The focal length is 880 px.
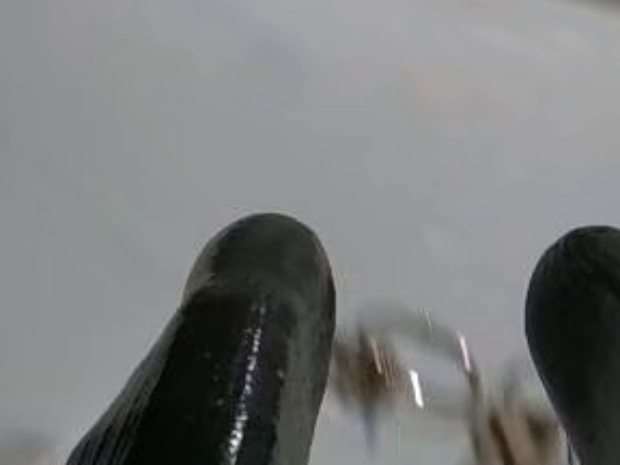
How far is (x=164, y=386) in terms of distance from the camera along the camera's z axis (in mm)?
68

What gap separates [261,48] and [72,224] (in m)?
0.234

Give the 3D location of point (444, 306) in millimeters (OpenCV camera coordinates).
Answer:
(47, 25, 299)

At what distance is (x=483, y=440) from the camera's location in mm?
242

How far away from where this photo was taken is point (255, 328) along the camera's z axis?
0.074 meters

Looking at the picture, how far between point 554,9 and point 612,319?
80.1 centimetres

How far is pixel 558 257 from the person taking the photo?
0.097 m

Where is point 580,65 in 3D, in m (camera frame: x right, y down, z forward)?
(0.222, -0.137, 0.691)

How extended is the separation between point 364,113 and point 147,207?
172mm

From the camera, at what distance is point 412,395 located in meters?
0.253

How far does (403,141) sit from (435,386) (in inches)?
7.60

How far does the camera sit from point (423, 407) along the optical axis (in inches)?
9.84

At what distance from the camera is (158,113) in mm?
377

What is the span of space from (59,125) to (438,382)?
0.589ft

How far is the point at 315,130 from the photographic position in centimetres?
40.8

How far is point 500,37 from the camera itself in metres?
0.692

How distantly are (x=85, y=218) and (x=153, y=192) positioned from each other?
3.4 cm

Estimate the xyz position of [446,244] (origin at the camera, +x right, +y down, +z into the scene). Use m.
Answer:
(0.055, 0.004, 0.343)
